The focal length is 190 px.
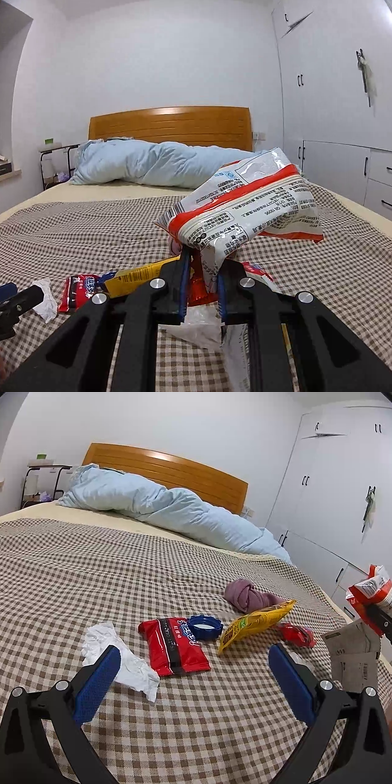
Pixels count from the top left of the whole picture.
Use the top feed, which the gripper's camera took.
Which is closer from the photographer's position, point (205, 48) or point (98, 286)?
point (98, 286)

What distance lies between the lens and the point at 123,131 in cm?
183.8

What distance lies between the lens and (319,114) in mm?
1283

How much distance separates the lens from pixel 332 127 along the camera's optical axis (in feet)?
3.75

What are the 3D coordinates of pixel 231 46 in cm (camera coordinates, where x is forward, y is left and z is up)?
(171.1, -39.3, 177.8)

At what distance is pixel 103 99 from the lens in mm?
1786

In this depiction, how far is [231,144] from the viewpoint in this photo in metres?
1.94

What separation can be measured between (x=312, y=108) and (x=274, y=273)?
1.69 metres

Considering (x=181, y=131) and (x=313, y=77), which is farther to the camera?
(x=181, y=131)

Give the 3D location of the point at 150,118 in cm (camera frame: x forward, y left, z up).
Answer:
(183.6, 47.5, 80.8)

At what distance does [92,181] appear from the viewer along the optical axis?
111.9 cm

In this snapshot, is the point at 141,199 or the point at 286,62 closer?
the point at 141,199

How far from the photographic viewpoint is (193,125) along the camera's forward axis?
1.88 meters

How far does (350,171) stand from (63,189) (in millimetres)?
1997

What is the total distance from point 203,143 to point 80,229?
1.62 meters

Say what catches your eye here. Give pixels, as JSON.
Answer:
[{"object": "clear plastic scrap", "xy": [201, 330]}]

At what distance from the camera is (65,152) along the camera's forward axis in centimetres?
167.7

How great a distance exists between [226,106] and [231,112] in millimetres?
114
